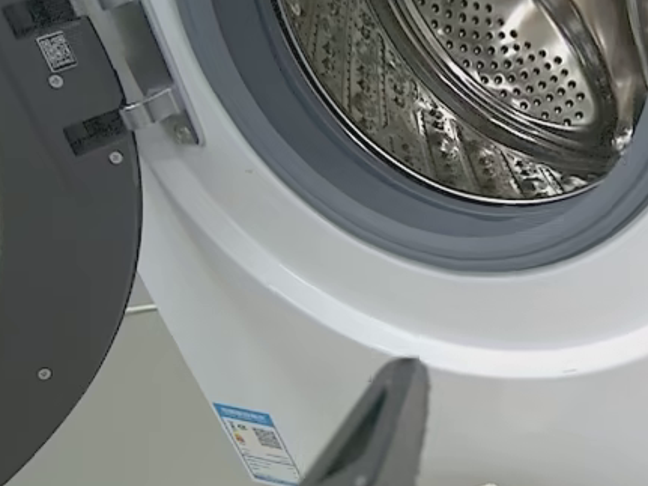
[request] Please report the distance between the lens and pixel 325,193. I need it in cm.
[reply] 56.7 cm
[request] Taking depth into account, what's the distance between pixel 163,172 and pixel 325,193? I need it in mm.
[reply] 134 mm
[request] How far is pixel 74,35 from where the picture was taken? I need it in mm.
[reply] 543 mm
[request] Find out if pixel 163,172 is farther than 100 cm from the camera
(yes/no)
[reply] no
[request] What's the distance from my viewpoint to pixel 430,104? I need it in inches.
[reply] 33.6 in
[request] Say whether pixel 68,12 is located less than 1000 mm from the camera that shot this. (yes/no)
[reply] yes
